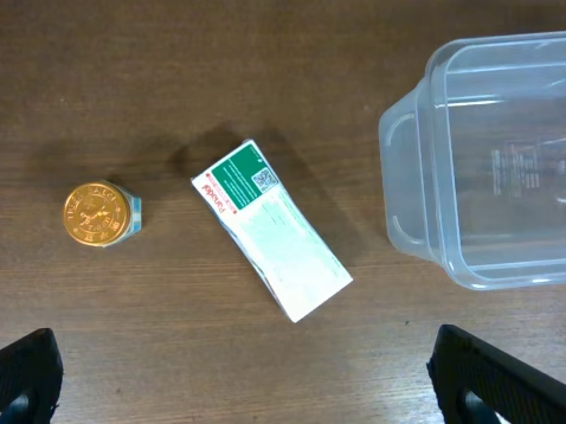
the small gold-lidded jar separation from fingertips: 16.7cm
